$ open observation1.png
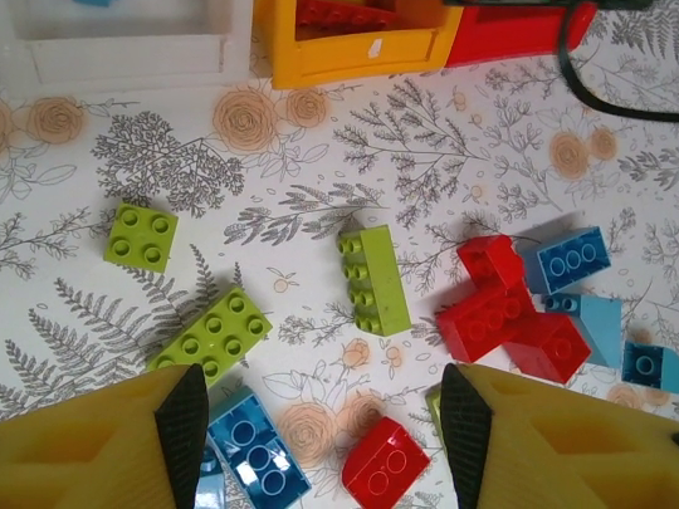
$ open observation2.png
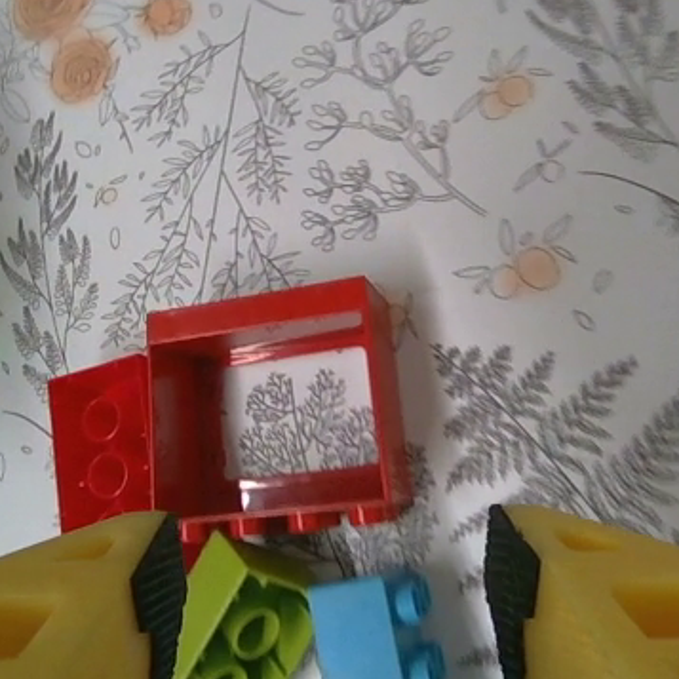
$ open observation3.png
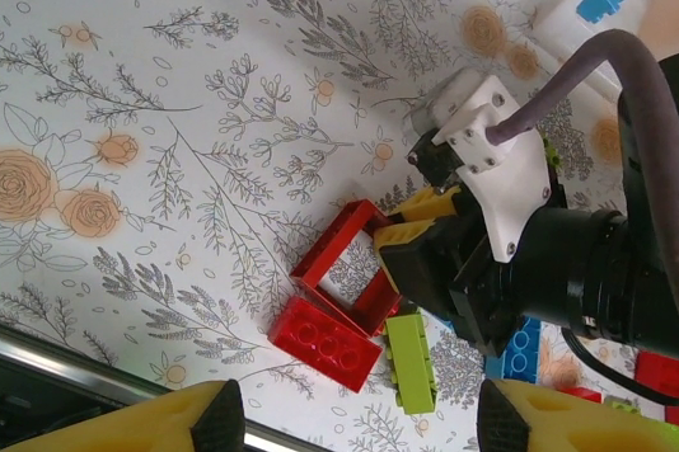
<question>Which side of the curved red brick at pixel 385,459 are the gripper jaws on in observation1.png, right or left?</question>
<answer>Left.</answer>
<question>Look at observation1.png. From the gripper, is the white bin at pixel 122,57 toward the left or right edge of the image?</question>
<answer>Left.</answer>
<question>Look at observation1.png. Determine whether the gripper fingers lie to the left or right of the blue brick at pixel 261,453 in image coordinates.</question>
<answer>Right.</answer>
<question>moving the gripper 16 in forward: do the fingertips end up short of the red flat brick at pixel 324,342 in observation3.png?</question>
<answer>No.</answer>
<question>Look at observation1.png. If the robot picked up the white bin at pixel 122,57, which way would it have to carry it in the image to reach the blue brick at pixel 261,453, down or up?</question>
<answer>Down.</answer>
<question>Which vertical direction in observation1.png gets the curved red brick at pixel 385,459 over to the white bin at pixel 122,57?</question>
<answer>Up.</answer>
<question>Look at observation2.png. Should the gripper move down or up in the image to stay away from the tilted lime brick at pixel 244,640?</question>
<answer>Up.</answer>
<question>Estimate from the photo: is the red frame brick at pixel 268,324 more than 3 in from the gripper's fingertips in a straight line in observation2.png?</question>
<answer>Yes.</answer>
